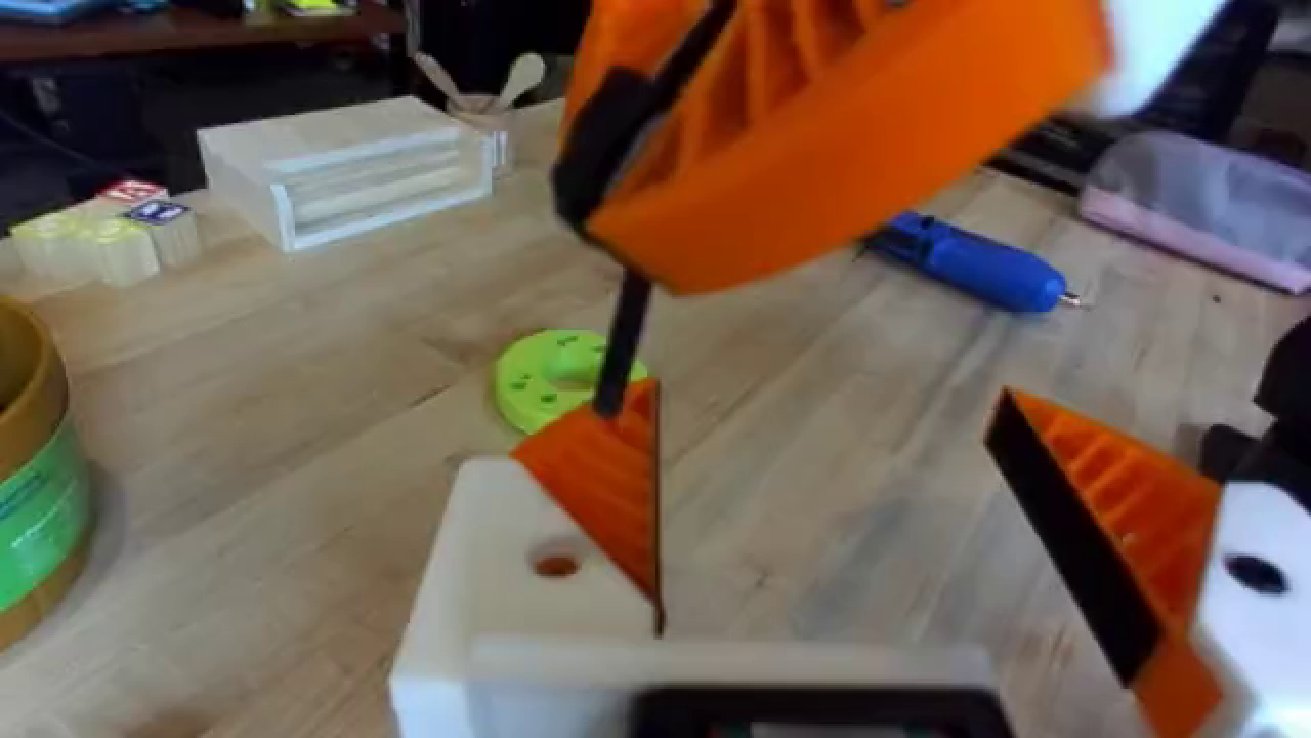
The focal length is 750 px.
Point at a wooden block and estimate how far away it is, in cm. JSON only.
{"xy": [166, 216], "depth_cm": 50.0}
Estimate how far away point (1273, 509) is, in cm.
11.6
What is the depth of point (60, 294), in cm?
46.5
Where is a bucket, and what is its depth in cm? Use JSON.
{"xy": [44, 464], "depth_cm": 26.8}
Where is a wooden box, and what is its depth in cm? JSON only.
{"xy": [324, 175], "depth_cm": 55.8}
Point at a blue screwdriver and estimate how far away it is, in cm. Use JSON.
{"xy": [986, 267], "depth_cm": 59.9}
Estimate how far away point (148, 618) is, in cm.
30.3
